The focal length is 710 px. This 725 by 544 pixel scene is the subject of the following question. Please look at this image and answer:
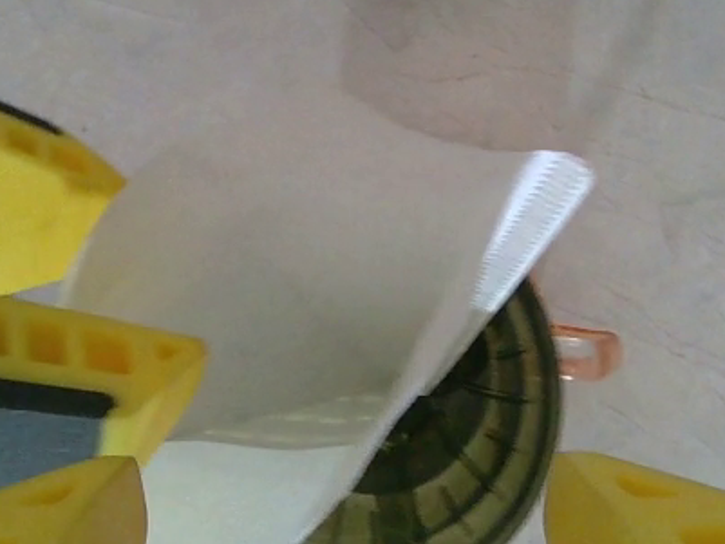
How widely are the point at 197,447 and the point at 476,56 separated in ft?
0.762

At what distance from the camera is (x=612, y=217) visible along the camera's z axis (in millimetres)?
313

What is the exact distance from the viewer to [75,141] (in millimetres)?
181

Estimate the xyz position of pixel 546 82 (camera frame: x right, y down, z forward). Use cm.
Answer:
(8.2, -8.5, 31.6)

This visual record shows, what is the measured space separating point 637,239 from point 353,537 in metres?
0.193

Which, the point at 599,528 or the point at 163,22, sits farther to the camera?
the point at 163,22

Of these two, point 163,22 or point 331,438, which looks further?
point 163,22

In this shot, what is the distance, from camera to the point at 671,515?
0.075 meters

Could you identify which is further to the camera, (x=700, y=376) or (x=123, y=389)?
(x=700, y=376)

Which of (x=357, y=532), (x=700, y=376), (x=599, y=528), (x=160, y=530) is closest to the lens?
(x=599, y=528)

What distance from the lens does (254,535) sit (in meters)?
0.156

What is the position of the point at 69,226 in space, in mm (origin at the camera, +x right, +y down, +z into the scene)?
(-74, -11, 177)

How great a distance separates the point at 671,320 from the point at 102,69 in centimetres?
30.3

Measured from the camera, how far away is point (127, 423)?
120 mm

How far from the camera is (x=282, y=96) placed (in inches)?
13.48

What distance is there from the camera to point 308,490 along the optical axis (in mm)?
156

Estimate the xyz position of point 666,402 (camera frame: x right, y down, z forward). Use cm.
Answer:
(13.0, 5.5, 31.3)

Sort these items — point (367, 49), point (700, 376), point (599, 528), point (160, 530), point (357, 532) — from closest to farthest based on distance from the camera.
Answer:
point (599, 528), point (160, 530), point (357, 532), point (700, 376), point (367, 49)

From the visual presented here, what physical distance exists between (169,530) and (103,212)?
0.255ft

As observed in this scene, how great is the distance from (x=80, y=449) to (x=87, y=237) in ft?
0.240

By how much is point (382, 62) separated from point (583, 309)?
0.145 m

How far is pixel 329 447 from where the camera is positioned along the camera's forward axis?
0.157 meters

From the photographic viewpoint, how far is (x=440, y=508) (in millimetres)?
188
